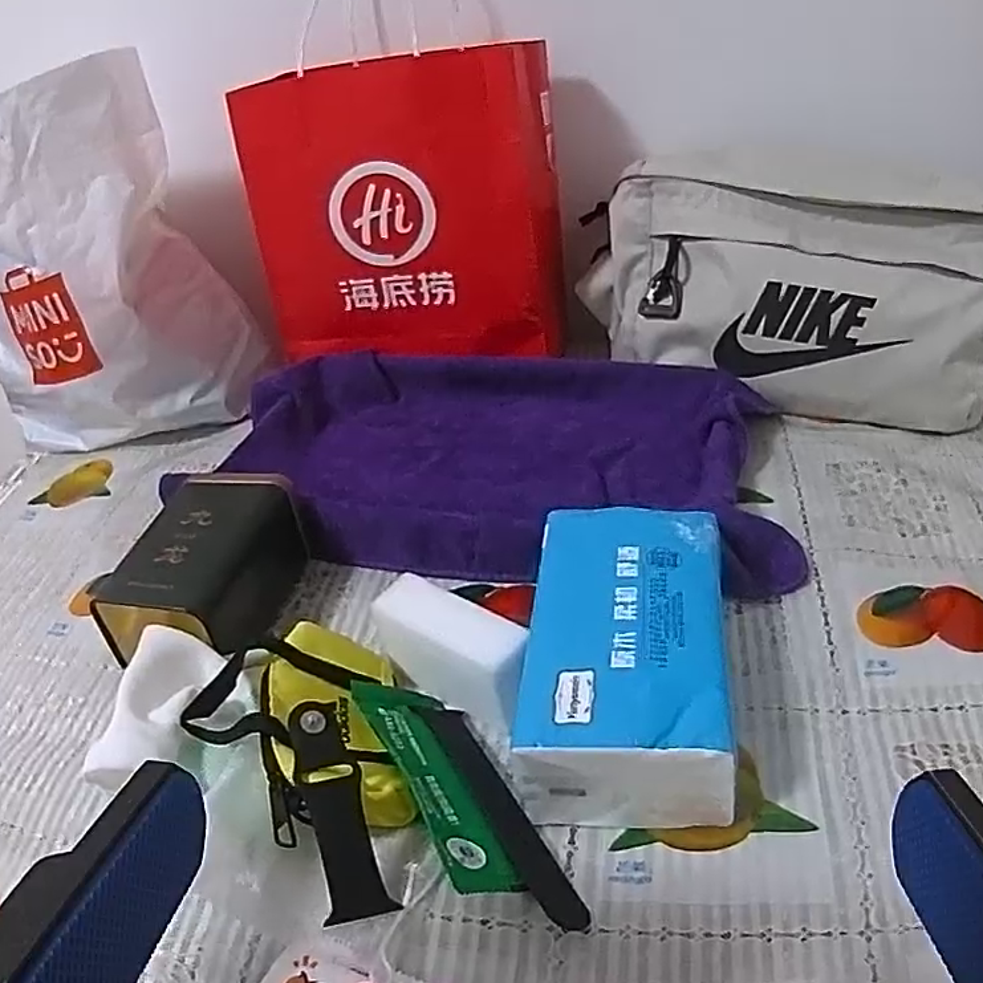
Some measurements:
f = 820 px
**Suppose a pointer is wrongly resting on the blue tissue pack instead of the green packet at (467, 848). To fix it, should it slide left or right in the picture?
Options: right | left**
left

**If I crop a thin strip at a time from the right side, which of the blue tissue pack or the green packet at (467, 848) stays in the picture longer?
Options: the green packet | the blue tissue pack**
the green packet

